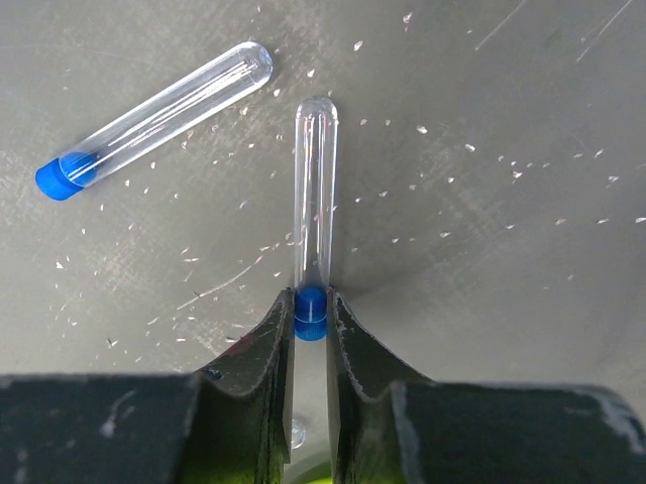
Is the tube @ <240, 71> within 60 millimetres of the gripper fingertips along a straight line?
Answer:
Nope
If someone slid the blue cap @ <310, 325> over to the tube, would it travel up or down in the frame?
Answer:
Up
